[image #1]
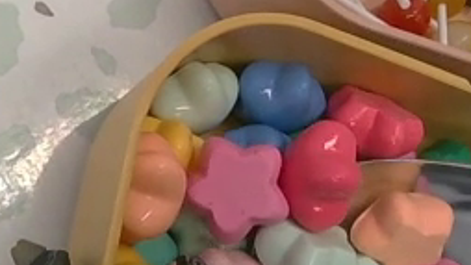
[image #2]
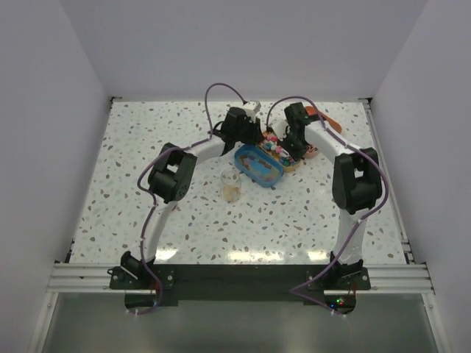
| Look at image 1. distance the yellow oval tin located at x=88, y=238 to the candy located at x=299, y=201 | 4.9 cm |
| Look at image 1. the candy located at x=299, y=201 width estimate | 1.9 cm |
